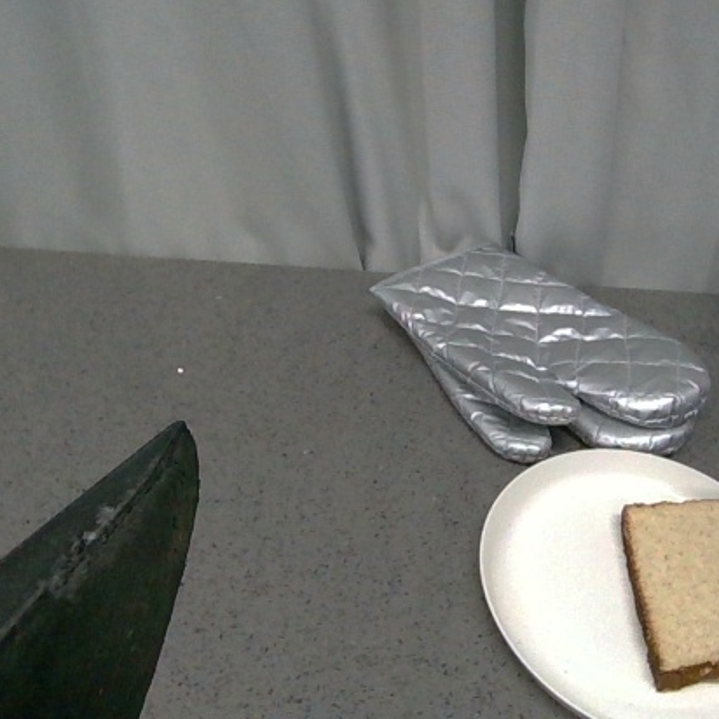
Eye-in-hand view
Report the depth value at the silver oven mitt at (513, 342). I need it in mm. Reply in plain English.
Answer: Measured from the camera, the silver oven mitt at (513, 342) is 556 mm away.
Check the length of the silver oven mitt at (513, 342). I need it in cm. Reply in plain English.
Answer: The longest side of the silver oven mitt at (513, 342) is approximately 27.5 cm.
